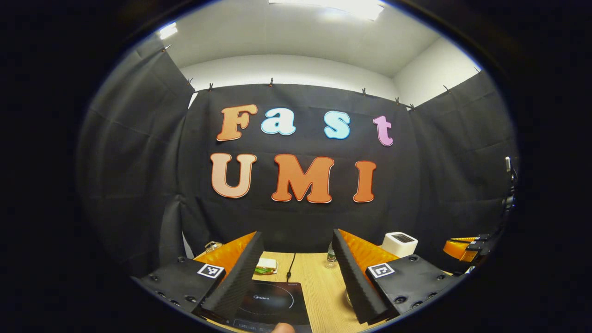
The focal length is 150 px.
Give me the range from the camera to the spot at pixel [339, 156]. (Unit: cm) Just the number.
91.2
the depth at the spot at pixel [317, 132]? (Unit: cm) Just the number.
93.4
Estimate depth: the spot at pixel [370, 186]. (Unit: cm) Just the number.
88.9
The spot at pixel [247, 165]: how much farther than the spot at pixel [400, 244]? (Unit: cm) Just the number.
41.2
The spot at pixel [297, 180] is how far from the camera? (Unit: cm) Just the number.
89.4
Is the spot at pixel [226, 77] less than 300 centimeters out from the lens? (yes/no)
yes
